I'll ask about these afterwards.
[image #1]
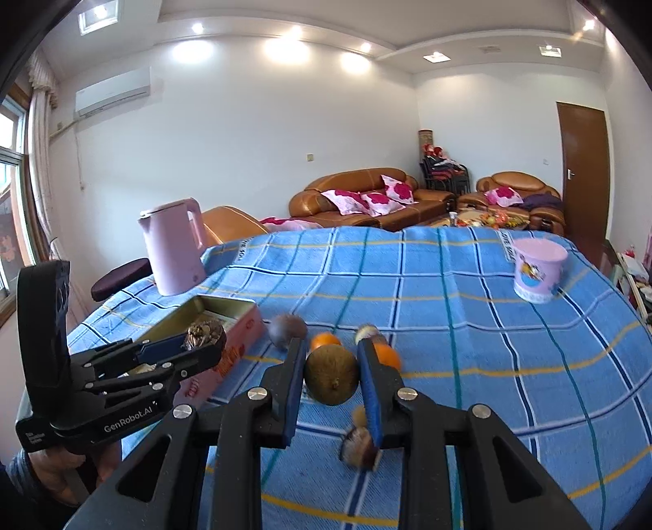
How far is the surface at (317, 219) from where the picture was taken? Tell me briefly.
Looks like 2.30 meters.
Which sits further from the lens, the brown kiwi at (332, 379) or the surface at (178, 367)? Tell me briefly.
My answer is the surface at (178, 367).
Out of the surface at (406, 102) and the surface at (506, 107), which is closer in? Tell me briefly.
The surface at (506, 107) is in front.
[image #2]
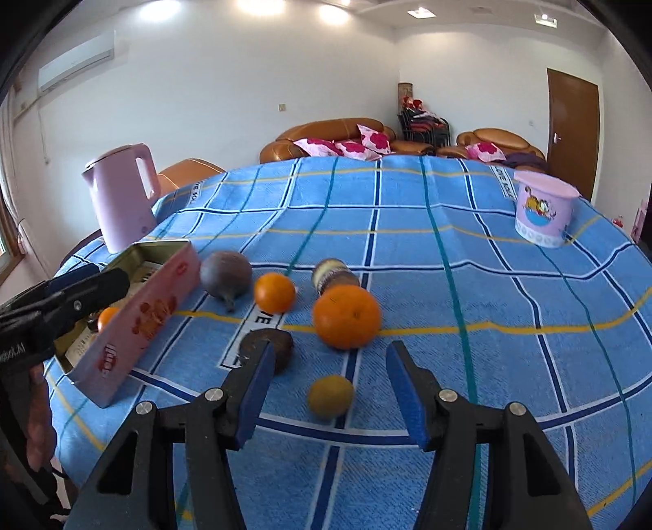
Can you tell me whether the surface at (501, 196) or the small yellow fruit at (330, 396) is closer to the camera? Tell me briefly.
The small yellow fruit at (330, 396) is closer.
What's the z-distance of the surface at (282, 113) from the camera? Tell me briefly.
About 2.31 meters from the camera.
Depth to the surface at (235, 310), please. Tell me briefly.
It's roughly 0.21 meters from the lens.
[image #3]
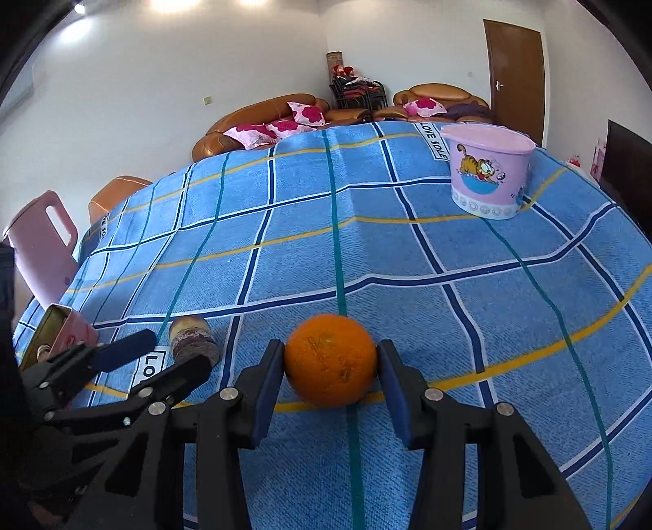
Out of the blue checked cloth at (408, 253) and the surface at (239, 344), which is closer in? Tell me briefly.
Going with the surface at (239, 344).
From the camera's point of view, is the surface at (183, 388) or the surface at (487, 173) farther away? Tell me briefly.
I'd go with the surface at (487, 173).
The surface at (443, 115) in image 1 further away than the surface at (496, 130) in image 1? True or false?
true
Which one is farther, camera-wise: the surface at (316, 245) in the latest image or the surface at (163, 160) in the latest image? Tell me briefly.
The surface at (163, 160) in the latest image is more distant.
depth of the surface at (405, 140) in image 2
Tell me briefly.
Estimated at 3.42 meters.
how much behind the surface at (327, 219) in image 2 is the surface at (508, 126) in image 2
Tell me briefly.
Something like 2.11 meters.
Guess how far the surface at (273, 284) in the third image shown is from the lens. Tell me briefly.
Maybe 0.19 meters.
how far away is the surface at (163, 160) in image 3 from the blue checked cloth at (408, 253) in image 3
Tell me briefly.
2.58 meters or so.
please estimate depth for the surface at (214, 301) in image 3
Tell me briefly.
Estimated at 0.20 meters.
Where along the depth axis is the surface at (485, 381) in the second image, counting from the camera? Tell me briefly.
About 0.13 meters from the camera.
